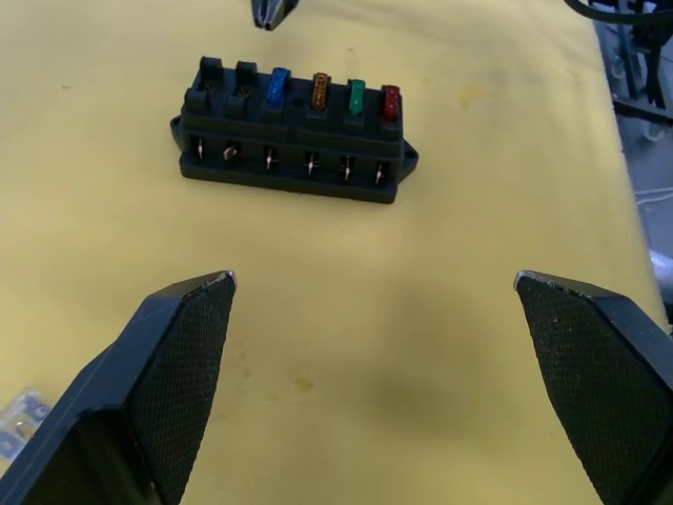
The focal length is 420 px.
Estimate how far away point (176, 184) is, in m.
0.18
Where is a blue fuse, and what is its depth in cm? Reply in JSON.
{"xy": [279, 78], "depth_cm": 17.0}
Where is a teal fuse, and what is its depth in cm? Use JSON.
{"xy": [355, 84], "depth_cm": 17.2}
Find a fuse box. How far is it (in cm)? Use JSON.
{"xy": [277, 130], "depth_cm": 16.7}
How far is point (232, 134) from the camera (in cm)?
16.9
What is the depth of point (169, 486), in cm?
6.6
